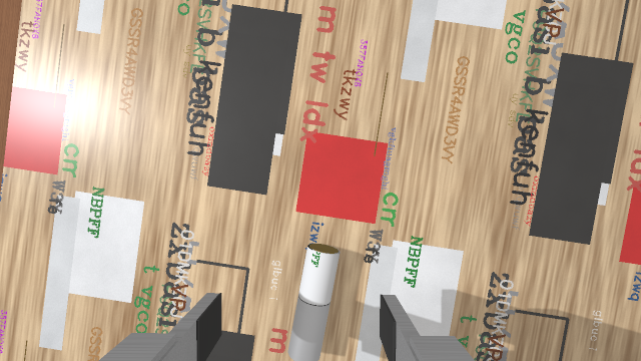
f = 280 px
distance from pixel <491, 356> to the battery at <313, 302> - 13.0 centimetres
the battery at <313, 302> depth value - 17.2 centimetres
pixel <312, 305> distance to camera - 17.2 centimetres
pixel <512, 229> depth value - 19.0 centimetres
estimated depth of pixel <537, 332> - 19.2 centimetres
pixel <491, 356> range from camera - 19.3 centimetres
pixel <312, 305> distance from pixel <512, 229> - 14.0 centimetres
